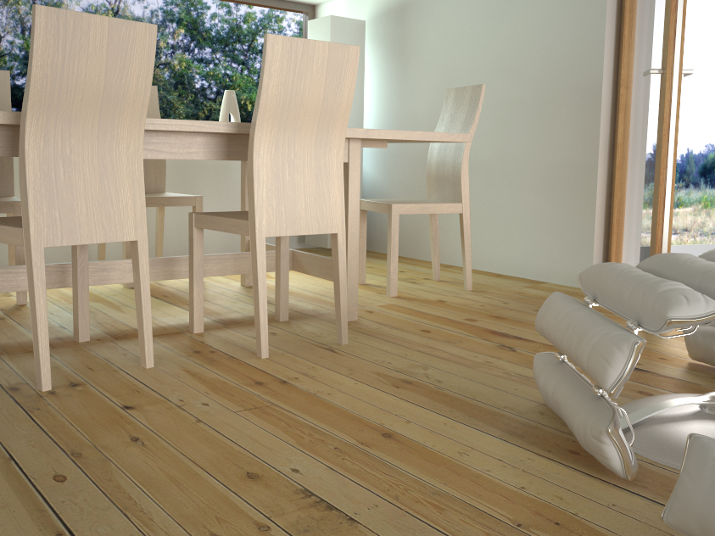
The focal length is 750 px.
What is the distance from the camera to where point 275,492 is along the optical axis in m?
1.47

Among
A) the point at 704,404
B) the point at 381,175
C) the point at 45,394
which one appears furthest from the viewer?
the point at 381,175

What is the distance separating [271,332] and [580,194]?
74.7 inches

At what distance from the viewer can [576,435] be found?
1.64m

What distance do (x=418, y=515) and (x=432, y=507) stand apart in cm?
4

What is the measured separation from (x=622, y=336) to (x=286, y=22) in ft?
15.0

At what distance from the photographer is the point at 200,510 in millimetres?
1393

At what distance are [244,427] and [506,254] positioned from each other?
8.98 feet

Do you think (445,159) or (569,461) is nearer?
(569,461)

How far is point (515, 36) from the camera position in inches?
161

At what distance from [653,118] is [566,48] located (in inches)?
37.0

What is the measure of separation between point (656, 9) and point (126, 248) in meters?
2.60

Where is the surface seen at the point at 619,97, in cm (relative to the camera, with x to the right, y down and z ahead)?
(130, -84, 368)

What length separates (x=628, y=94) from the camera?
3.56 m

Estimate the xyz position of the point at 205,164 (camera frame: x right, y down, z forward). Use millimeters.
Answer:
(-974, -668, 4827)

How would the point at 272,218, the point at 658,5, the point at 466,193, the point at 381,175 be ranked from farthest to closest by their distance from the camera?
the point at 381,175 > the point at 466,193 > the point at 658,5 > the point at 272,218

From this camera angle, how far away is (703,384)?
7.29 ft

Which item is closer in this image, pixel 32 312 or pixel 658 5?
pixel 32 312

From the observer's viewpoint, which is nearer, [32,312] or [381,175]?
[32,312]

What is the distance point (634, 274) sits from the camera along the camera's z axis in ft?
5.76

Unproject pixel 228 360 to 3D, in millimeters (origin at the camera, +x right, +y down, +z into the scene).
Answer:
(-409, 292, 2407)

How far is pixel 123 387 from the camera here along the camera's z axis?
2112mm

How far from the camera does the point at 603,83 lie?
3.68m
